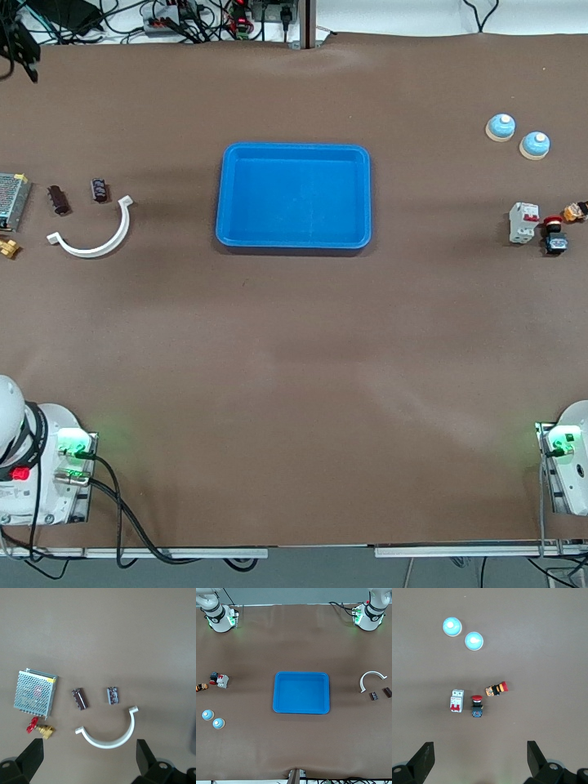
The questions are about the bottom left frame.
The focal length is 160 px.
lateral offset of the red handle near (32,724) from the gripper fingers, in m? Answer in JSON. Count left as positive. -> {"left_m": 0.188}
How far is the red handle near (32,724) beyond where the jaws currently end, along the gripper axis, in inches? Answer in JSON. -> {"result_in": 11.5}
